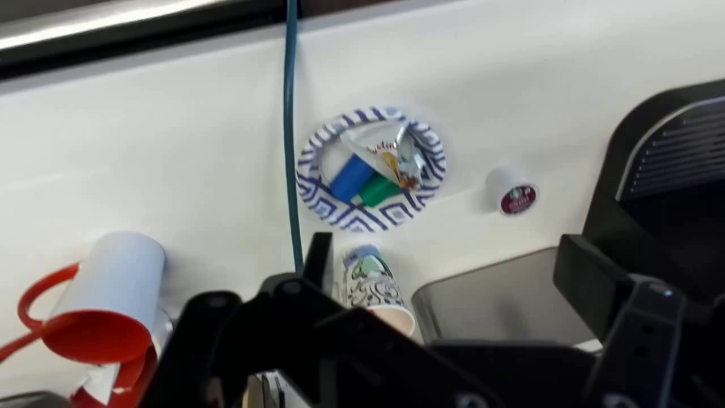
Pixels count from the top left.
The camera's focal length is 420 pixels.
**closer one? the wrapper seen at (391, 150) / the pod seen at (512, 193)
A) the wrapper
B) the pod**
A)

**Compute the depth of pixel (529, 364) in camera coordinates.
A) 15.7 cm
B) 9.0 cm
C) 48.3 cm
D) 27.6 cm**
B)

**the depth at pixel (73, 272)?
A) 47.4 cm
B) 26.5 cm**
A)

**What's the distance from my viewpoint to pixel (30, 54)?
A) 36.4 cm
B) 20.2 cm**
A)

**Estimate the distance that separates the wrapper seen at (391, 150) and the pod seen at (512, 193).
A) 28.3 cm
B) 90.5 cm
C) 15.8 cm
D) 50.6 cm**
C)

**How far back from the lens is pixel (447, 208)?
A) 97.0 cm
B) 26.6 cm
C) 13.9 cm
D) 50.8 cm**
D)

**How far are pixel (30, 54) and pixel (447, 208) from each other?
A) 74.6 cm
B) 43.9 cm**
B)

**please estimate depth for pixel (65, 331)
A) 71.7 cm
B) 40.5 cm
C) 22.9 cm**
B)

